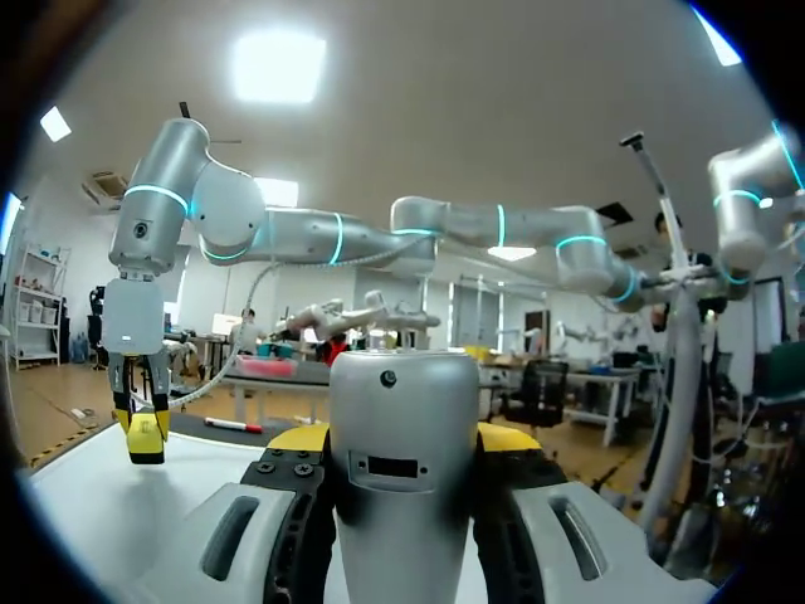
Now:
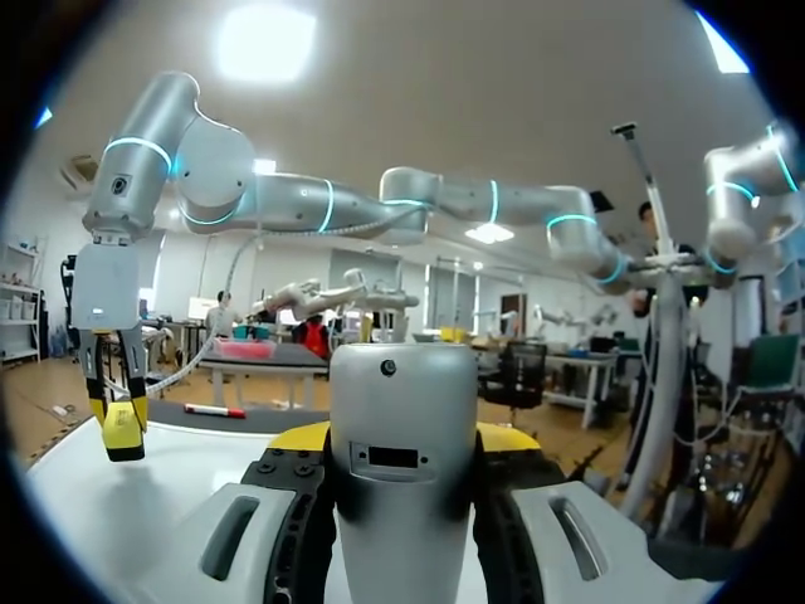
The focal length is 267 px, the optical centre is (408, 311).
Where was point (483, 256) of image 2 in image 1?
[506, 272]
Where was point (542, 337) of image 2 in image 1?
[564, 354]
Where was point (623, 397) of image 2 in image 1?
[646, 412]
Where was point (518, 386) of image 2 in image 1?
[540, 405]
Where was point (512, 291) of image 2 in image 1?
[536, 308]
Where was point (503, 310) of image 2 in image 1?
[527, 327]
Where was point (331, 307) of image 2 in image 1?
[353, 327]
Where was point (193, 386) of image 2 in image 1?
[214, 399]
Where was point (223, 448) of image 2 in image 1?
[239, 459]
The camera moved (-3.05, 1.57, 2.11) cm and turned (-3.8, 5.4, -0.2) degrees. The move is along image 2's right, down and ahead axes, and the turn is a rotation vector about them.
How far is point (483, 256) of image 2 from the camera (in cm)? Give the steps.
In image 1: (506, 272)
Lens distortion: small
Without the rotation = (506, 272) rotated by (3.8, -5.4, 0.2) degrees = (479, 255)
Disparity in x = 479 - 483 = -4 px, too small to triangulate
Depth ≈ 476.1 cm
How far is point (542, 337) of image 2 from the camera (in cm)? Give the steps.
In image 1: (564, 354)
Lens distortion: too large to triangulate
Depth ≈ 352.8 cm
